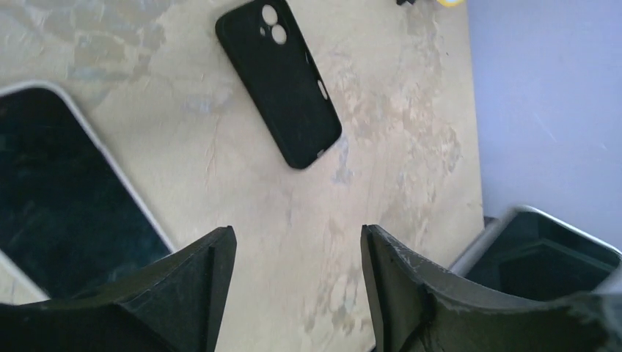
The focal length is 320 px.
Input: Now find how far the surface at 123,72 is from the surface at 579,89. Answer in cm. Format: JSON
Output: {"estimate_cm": 59.7}
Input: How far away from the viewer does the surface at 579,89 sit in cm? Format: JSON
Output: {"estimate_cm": 47.4}
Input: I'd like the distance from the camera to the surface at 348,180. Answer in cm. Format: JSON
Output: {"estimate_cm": 36.4}
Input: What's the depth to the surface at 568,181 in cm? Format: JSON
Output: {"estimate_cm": 52.8}
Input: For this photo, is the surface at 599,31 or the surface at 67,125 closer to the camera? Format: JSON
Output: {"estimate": "surface at 67,125"}
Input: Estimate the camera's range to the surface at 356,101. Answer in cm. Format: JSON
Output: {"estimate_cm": 36.3}
